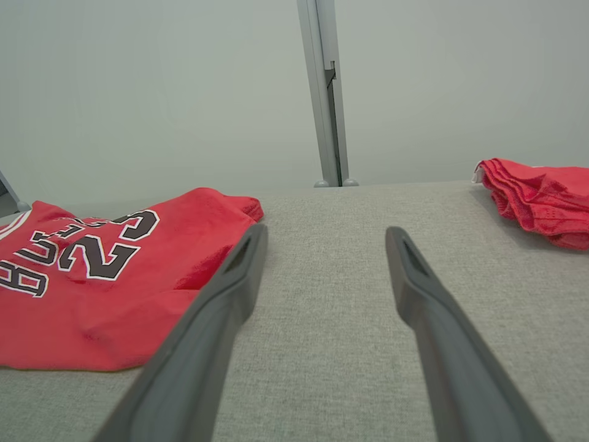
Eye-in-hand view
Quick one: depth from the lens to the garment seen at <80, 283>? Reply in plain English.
Around 297mm.
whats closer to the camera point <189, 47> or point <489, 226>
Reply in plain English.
Point <489, 226>.
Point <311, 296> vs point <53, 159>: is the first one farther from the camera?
no
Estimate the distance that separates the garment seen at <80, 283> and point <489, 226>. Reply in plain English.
roughly 394mm
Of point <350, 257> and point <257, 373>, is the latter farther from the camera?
no
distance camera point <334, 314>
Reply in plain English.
219mm.
